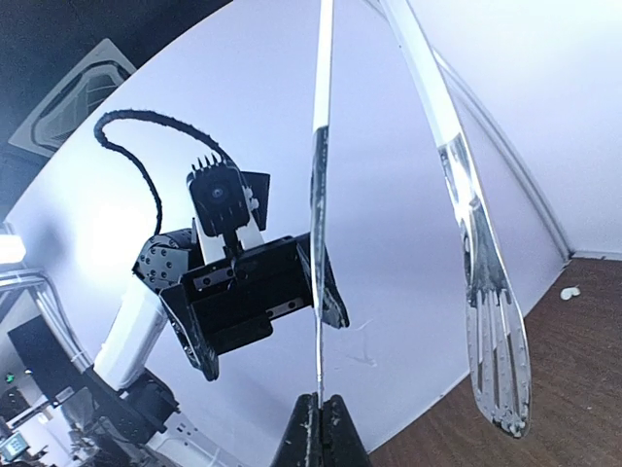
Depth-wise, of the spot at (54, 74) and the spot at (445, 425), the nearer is the spot at (445, 425).
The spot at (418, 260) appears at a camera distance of 62.2 centimeters.
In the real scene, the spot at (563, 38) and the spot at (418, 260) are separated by 47.7 centimeters, point to point.
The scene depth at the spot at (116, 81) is 181.9 centimeters.
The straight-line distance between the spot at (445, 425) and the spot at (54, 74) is 263.3 centimeters.
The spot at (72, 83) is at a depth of 155.7 centimeters.
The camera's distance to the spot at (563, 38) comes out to 33.4 centimeters.
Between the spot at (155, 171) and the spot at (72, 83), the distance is 177.1 centimeters.
